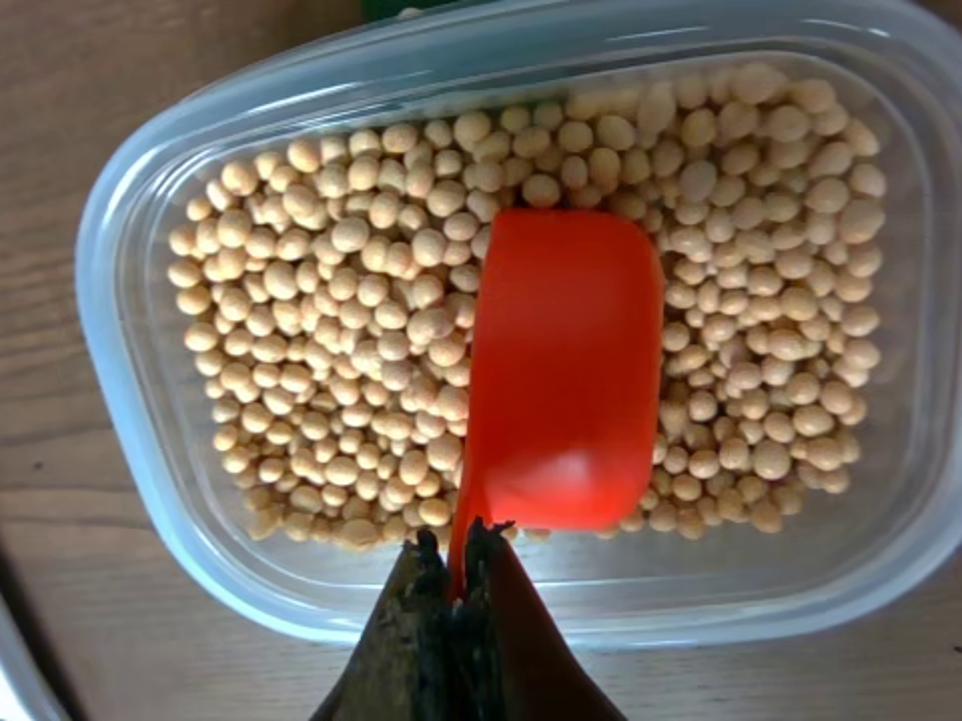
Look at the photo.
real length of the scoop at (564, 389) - 0.055 m
